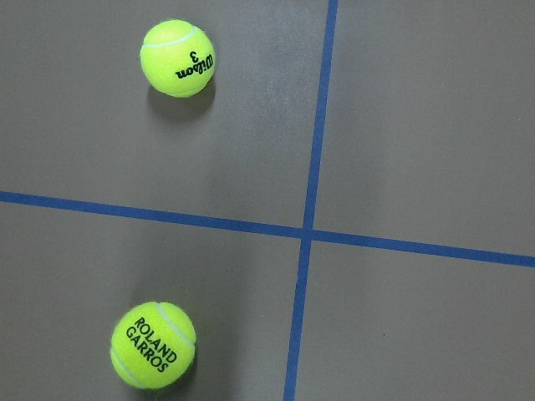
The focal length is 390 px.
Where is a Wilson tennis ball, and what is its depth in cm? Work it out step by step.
Position in the image: (177, 54)
Edge pixels: (143, 41), (211, 75)
Span in pixels = √((211 − 143)² + (75 − 41)²) = 76 px
Physical span ≈ 6.6 cm
Distance = focal length × physical span / span in pixels = 390 × 6.6 / 76 = 33.9 cm
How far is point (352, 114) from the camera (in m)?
0.397
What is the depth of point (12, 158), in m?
0.389
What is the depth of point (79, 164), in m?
0.388
